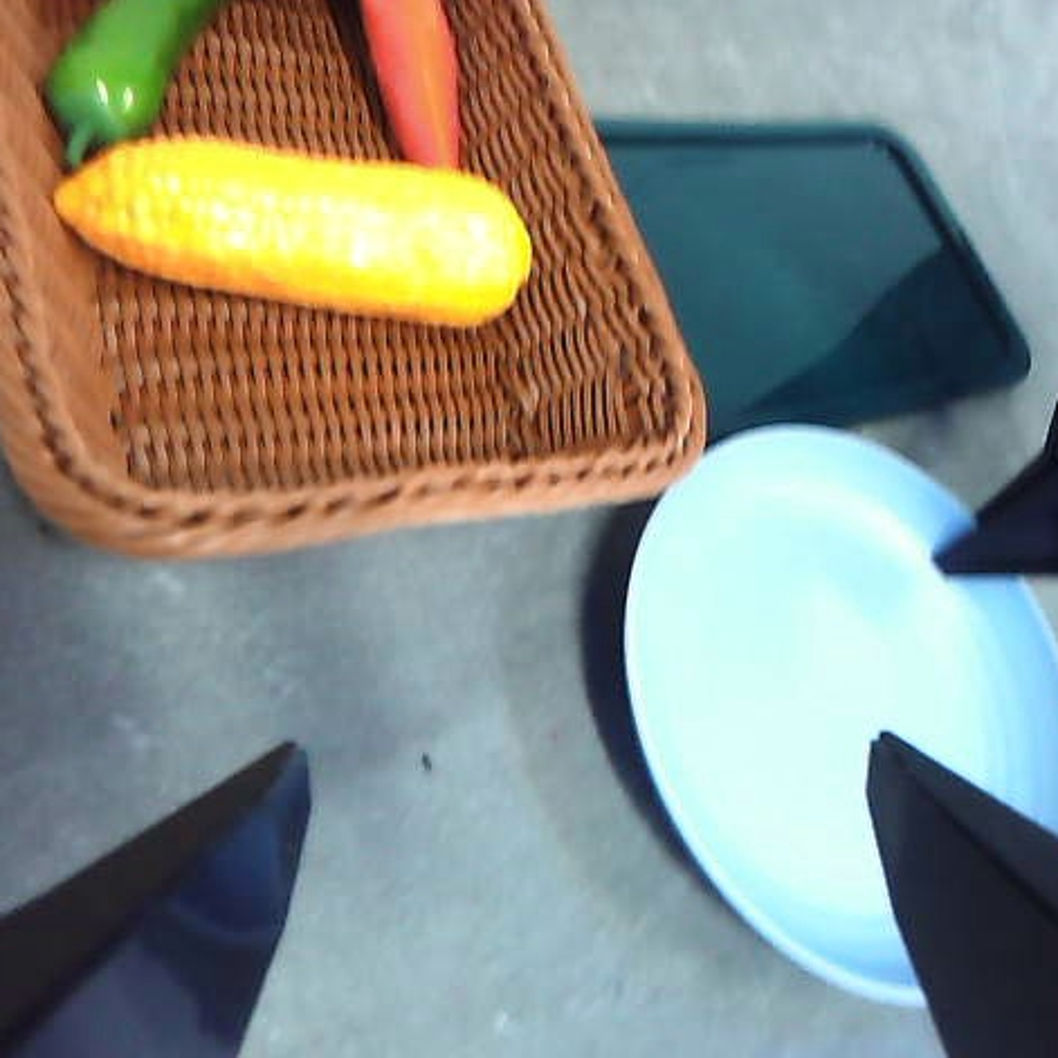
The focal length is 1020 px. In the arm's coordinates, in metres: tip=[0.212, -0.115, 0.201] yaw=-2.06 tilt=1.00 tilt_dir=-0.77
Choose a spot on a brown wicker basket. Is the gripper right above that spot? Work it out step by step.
Brown wicker basket: pixel (308, 452)
Spot straight below the gripper: (312, 994)
Error right in the image ≈ -0.028 m
Error up in the image ≈ 0.148 m
Image right, in the arm's axes = (cos(yaw), sin(yaw)) = (cos(-2.06), sin(-2.06)) = (-0.470, -0.883)
Image up, in the arm's axes = (-sin(yaw), cos(yaw)) = (0.883, -0.470)
Move = error right × image right + error up × image up = -0.028 × (-0.470, -0.883) + 0.148 × (0.883, -0.470) = (0.144, -0.045) m
Goal = tip + move = (0.212, -0.115) + (0.144, -0.045) = (0.356, -0.160) m
Distance to move = √(0.144² + (-0.045)²) = 0.151 m
Lined up (within 0.02 m)? 0.151 ≥ 0.02, so no
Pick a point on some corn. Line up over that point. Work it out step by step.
Corn: pixel (295, 230)
Spot straight below the gripper: (312, 994)
Error right in the image ≈ -0.047 m
Error up in the image ≈ 0.193 m
Image right, in the arm's axes = (cos(yaw), sin(yaw)) = (cos(-2.06), sin(-2.06)) = (-0.470, -0.883)
Image up, in the arm's axes = (-sin(yaw), cos(yaw)) = (0.883, -0.470)
Move = error right × image right + error up × image up = -0.047 × (-0.470, -0.883) + 0.193 × (0.883, -0.470) = (0.193, -0.049) m
Goal = tip + move = (0.212, -0.115) + (0.193, -0.049) = (0.405, -0.164) m
Distance to move = √(0.193² + (-0.049)²) = 0.199 m
Lined up to begin with (within 0.02 m)? 0.199 ≥ 0.02, so no
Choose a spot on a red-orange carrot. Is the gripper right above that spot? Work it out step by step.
Red-orange carrot: pixel (412, 57)
Spot straight below the gripper: (312, 994)
Error right in the image ≈ -0.021 m (as if seen from straight overhead; perspective puts the point's pixel right of the landing spot)
Error up in the image ≈ 0.298 m
Image right, in the arm's axes = (cos(yaw), sin(yaw)) = (cos(-2.06), sin(-2.06)) = (-0.470, -0.883)
Image up, in the arm's axes = (-sin(yaw), cos(yaw)) = (0.883, -0.470)
Move = error right × image right + error up × image up = -0.021 × (-0.470, -0.883) + 0.298 × (0.883, -0.470) = (0.273, -0.122) m
Goal = tip + move = (0.212, -0.115) + (0.273, -0.122) = (0.485, -0.237) m
Distance to move = √(0.273² + (-0.122)²) = 0.299 m
Lined up (within 0.02 m)? 0.299 ≥ 0.02, so no
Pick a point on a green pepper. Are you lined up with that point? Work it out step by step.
Green pepper: pixel (138, 57)
Spot straight below the gripper: (312, 994)
Error right in the image ≈ -0.103 m
Error up in the image ≈ 0.251 m
Image right, in the arm's axes = (cos(yaw), sin(yaw)) = (cos(-2.06), sin(-2.06)) = (-0.470, -0.883)
Image up, in the arm's axes = (-sin(yaw), cos(yaw)) = (0.883, -0.470)
Move = error right × image right + error up × image up = -0.103 × (-0.470, -0.883) + 0.251 × (0.883, -0.470) = (0.270, -0.027) m
Goal = tip + move = (0.212, -0.115) + (0.270, -0.027) = (0.482, -0.142) m
Distance to move = √(0.270² + (-0.027)²) = 0.271 m
Lined up (within 0.02 m)? 0.271 ≥ 0.02, so no
